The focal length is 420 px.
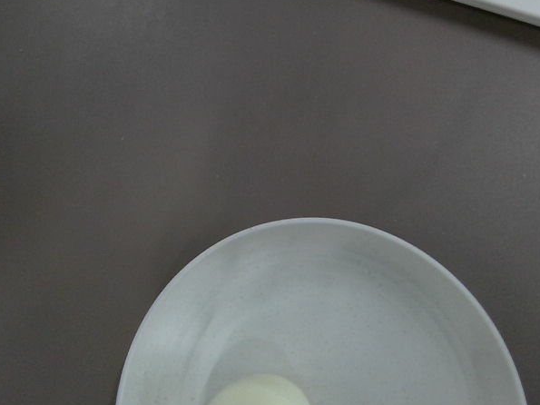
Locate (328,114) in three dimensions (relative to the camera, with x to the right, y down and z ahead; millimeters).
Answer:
(39, -58, 276)

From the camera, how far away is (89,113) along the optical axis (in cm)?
31.0

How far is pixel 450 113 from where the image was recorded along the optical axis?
0.859ft

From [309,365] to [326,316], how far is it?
0.091 feet

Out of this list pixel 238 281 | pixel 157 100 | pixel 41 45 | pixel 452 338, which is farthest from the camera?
pixel 41 45

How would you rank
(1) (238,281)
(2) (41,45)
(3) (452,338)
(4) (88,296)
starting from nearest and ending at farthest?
(3) (452,338), (1) (238,281), (4) (88,296), (2) (41,45)

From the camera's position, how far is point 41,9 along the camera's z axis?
0.351m

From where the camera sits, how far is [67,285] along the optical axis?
10.68 inches

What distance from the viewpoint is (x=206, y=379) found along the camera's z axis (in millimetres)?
233

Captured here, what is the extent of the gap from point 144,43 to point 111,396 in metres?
0.248

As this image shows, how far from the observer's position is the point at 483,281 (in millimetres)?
230

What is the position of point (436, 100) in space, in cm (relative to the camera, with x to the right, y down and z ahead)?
(10.5, -6.5, 26.6)

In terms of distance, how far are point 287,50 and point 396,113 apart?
3.53 inches

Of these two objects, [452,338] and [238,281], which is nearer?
[452,338]

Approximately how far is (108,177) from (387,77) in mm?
201

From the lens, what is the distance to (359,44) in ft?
0.944

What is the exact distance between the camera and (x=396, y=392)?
0.715ft

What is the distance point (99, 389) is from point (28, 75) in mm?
244

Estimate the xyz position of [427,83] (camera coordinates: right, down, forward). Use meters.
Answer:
(0.101, -0.077, 0.271)

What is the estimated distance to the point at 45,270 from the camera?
277 mm

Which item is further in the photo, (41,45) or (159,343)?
(41,45)

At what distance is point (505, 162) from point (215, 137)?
18.1 centimetres

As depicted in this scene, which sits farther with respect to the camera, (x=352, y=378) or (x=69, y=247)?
(x=69, y=247)
